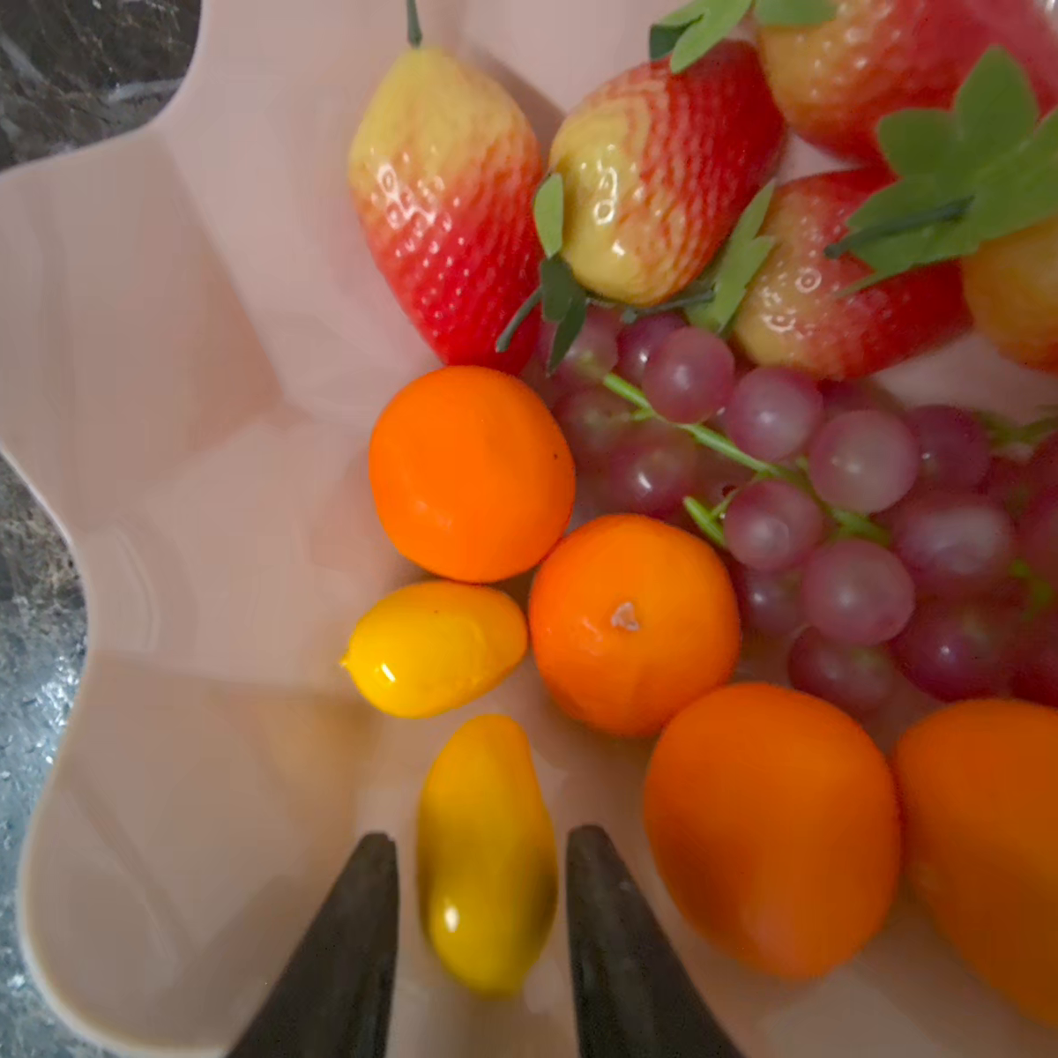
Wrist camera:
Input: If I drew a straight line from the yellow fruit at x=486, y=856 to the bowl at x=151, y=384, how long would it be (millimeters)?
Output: 96 mm.
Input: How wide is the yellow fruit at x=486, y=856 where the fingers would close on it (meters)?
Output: 0.021 m.
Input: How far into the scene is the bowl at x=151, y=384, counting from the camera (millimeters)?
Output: 109 mm.
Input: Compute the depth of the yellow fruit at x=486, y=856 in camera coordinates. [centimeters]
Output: 8.8 cm.
